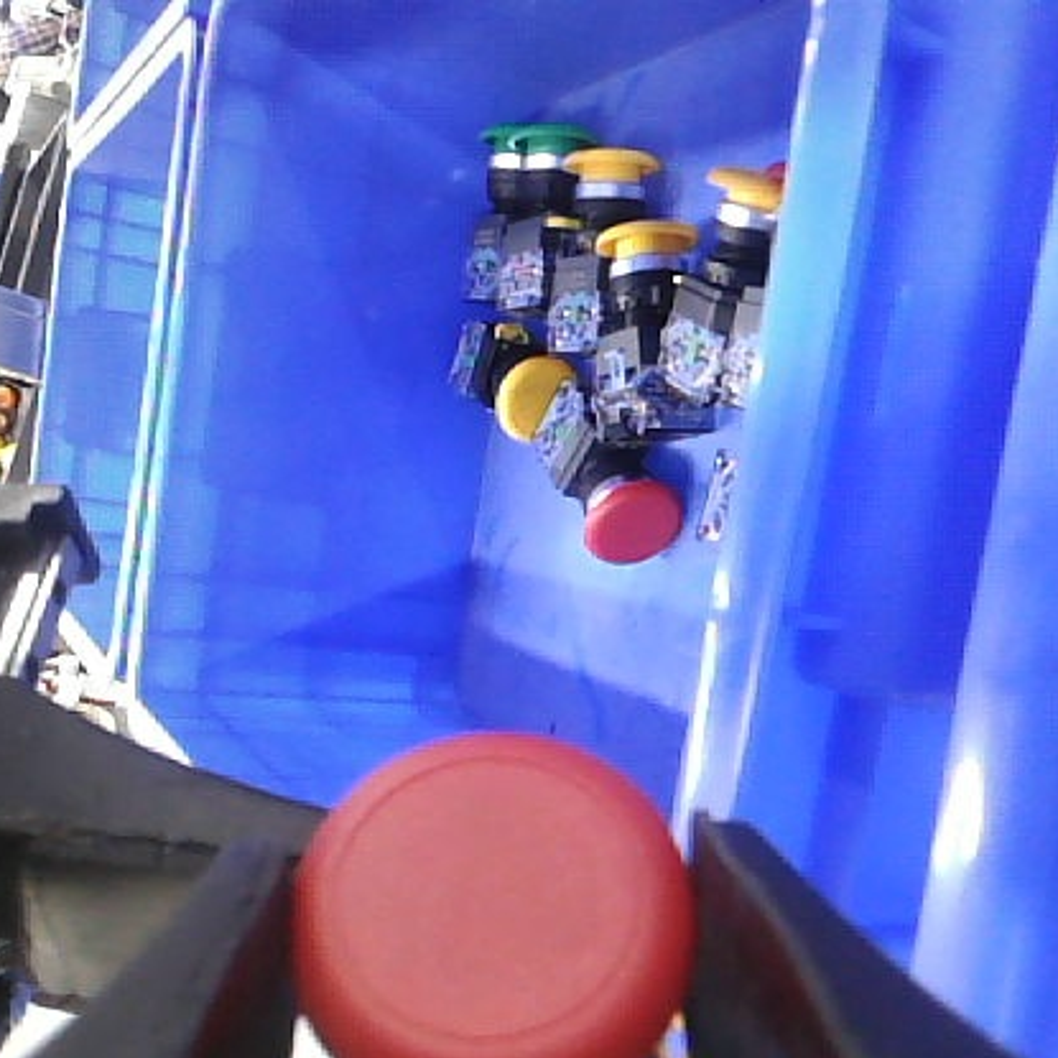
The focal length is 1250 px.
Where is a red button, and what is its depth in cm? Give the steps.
Position in the image: (493, 916)
Opposite edges: (294, 934), (694, 934)
Size in the image = 694 − 294 = 400 px
Actual size ≈ 3.4 cm
Distance from the camera = focal length × actual size / size in the image = 1250 × 3.4 / 400 = 10.6 cm
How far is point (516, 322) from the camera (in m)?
0.571
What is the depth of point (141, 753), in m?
0.158
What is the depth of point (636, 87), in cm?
52.4
